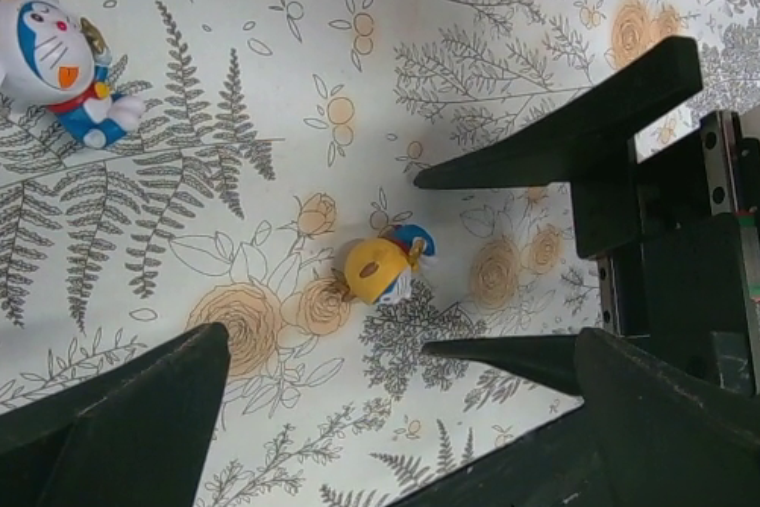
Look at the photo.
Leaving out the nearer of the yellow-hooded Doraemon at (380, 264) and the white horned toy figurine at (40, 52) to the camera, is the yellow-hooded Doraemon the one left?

yes

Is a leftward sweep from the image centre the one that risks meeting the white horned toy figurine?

yes

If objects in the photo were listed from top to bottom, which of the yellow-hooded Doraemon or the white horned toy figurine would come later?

the yellow-hooded Doraemon

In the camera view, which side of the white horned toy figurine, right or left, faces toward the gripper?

right

